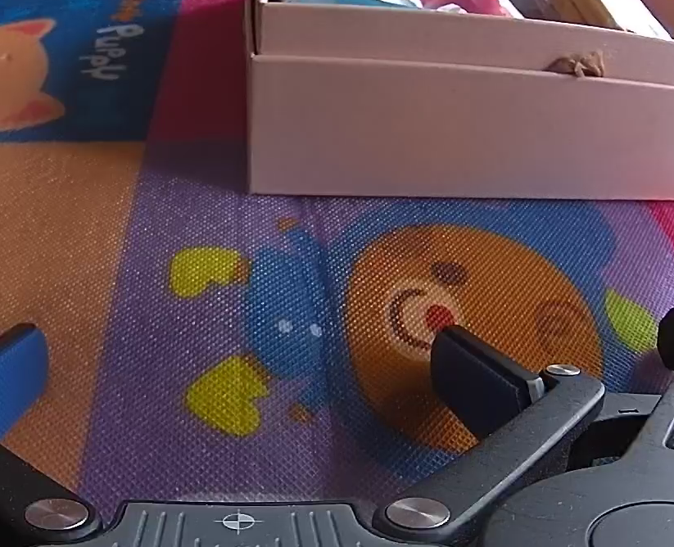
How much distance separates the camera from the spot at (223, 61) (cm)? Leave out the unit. 27.5
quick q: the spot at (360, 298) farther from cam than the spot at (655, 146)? No
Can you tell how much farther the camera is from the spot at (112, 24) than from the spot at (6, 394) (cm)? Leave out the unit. 18.5
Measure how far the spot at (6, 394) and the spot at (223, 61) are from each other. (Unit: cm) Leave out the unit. 20.6
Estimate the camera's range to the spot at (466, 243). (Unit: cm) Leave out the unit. 20.1
